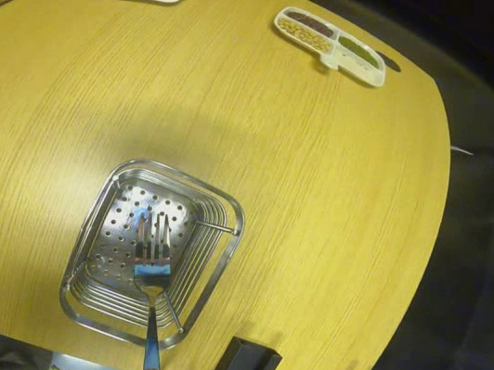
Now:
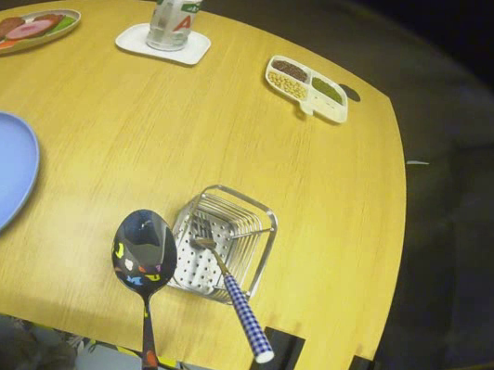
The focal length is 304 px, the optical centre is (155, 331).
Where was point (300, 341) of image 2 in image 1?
[276, 355]
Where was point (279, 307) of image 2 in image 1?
[255, 313]
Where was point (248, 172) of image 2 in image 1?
[233, 130]
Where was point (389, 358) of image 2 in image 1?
out of view
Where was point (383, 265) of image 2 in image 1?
[403, 269]
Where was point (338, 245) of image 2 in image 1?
[351, 238]
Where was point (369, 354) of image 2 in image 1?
out of view
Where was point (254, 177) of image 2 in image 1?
[242, 137]
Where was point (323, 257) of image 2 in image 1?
[327, 253]
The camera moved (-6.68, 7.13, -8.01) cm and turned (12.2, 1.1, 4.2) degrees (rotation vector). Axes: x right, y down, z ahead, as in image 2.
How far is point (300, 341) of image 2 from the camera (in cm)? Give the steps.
Match in image 1: (276, 355)
Lens distortion: too large to triangulate
Depth by eye ≈ 36.6 cm
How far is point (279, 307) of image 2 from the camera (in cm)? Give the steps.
Match in image 1: (255, 313)
Lens distortion: too large to triangulate
Depth by eye ≈ 36.8 cm
